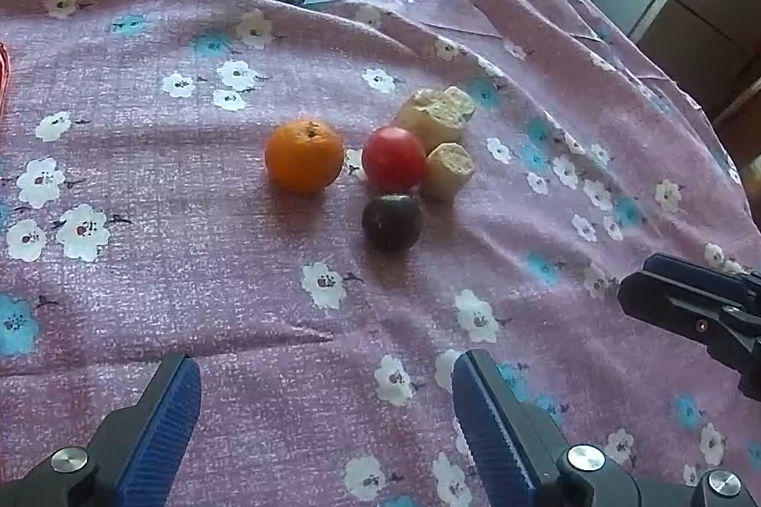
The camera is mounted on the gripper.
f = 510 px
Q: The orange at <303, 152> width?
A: Close to 1.4 in.
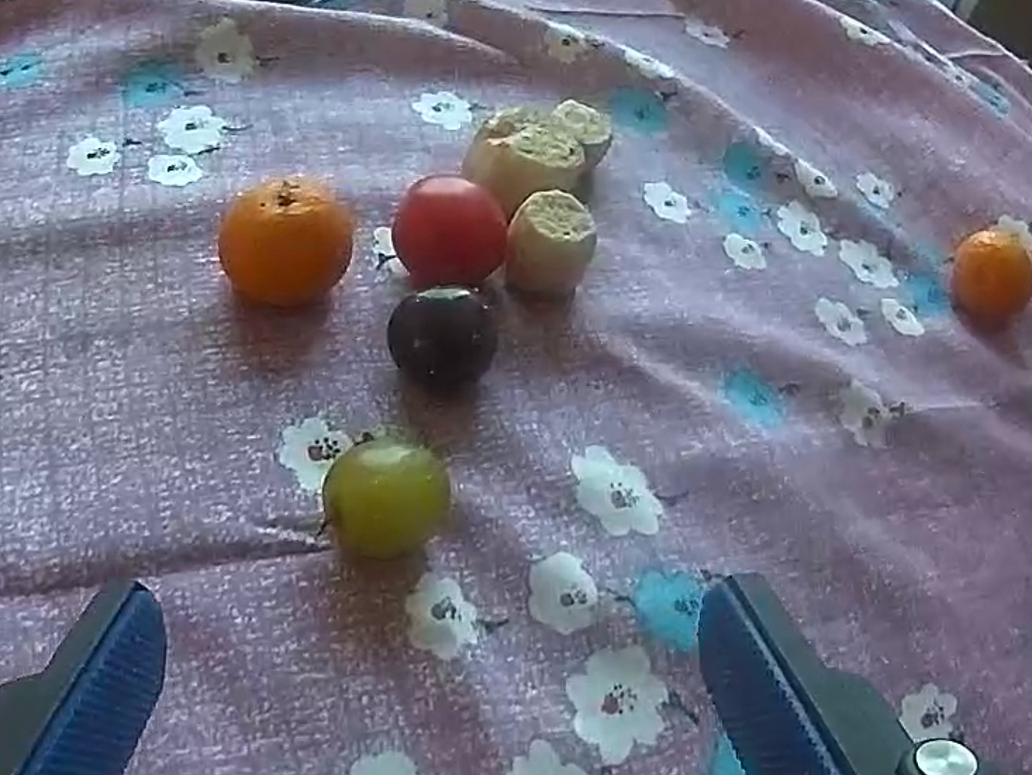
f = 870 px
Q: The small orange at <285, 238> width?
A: Close to 1.4 in.
